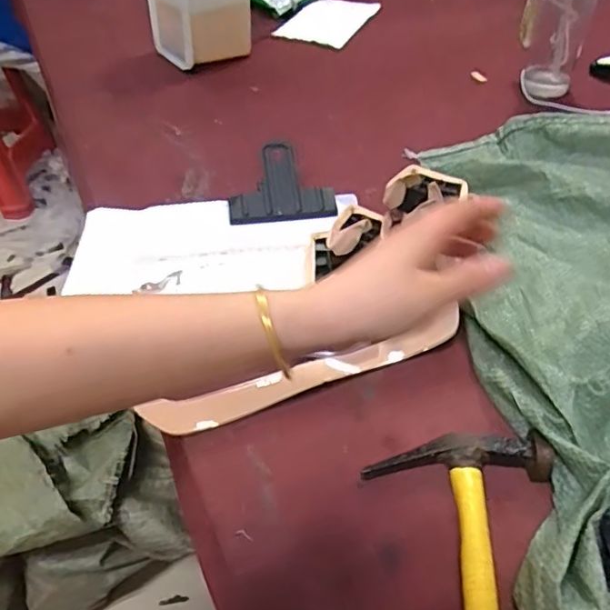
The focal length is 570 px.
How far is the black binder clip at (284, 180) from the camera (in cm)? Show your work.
Edges: (228, 202), (336, 202)
Actual span ≈ 12.0 cm
Span in the image = 336 − 228 = 108 px
Distance from the camera = focal length × actual span ÷ span in the image = 570 × 12.0 ÷ 108 = 63.3 cm
